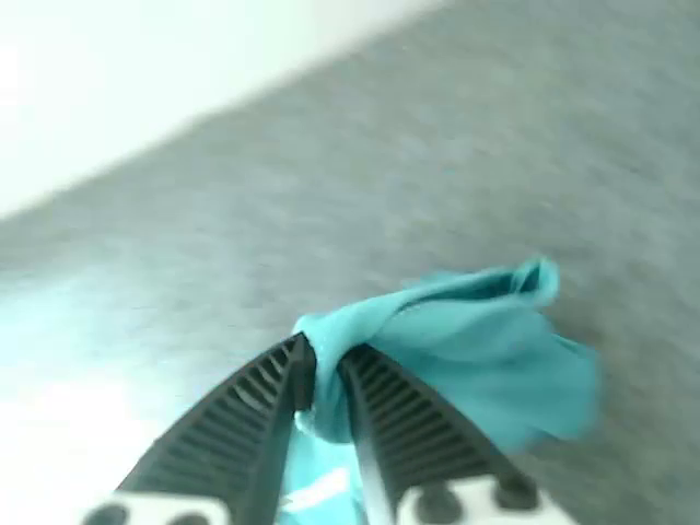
Query: Range to point [178, 506] (cm)? Number only.
Result: 7.2
Query: Would you say point [286, 280] or point [148, 112] is farther from the camera?
Result: point [148, 112]
Query: Is distance camera to point [458, 272] smaller than 60 cm? Return a boolean.
Result: true
Query: depth of point [513, 140]
[cm] Number only.
Result: 40.7
Query: Tell me how far into the scene point [245, 347] sits, measured from the camera. [cm] Number only.
Result: 40.1
Query: Measure how far point [286, 280] and point [458, 272] are from each other. [cm] Number only.
Result: 14.2
